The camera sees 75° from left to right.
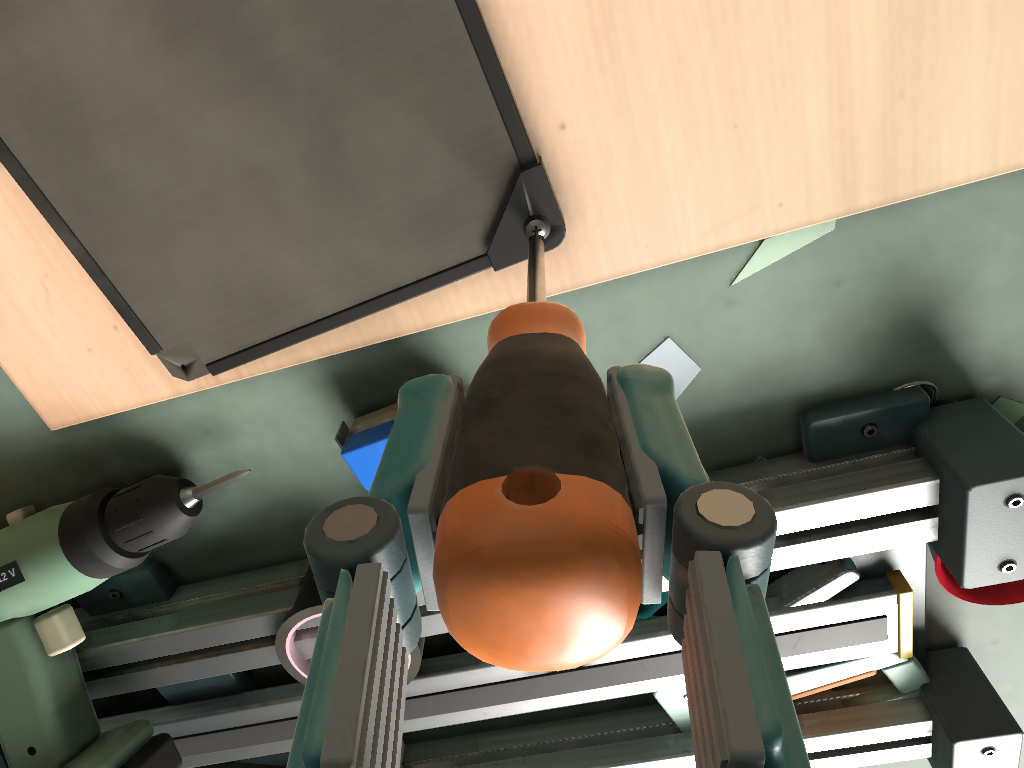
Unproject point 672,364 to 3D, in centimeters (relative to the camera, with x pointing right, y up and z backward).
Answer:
(8.1, 1.0, -33.2)

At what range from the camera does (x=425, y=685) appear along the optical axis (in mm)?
428

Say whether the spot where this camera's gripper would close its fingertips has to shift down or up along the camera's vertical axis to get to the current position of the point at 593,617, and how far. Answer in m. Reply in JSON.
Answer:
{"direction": "down", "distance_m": 0.019}

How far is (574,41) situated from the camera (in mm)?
253

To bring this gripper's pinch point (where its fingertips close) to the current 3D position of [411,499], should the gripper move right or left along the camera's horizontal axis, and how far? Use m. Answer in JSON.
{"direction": "left", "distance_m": 0.022}

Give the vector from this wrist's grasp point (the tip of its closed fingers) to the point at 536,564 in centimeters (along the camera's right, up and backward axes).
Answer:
(-0.2, -1.0, 4.5)

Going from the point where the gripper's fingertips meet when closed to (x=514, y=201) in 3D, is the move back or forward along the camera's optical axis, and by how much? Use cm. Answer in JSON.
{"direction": "forward", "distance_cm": 13.6}

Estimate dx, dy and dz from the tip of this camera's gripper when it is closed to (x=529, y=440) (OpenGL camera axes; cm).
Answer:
(-0.2, 0.5, 2.6)

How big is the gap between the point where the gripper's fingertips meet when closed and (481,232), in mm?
168

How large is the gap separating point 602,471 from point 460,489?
0.02 meters

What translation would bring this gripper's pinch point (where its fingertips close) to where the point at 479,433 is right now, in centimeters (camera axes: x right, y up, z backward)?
(-1.1, 0.6, 2.0)

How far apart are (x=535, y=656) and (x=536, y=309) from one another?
9.3cm

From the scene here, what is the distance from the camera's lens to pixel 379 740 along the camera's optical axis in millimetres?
82

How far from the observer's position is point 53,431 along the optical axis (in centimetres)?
36.3

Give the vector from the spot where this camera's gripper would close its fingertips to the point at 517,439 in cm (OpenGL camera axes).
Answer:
(-0.4, 0.5, 2.5)

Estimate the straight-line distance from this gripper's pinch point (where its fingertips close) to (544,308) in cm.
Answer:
4.8

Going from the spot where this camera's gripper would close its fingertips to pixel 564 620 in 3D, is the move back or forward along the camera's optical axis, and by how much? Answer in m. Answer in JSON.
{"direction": "back", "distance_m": 0.042}

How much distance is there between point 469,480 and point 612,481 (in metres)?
0.02

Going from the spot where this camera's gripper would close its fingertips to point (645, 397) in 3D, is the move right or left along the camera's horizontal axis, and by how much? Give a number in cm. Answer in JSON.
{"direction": "right", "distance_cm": 2.1}

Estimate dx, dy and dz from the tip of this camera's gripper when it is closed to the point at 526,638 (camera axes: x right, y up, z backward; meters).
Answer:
(-0.003, -0.022, 0.040)
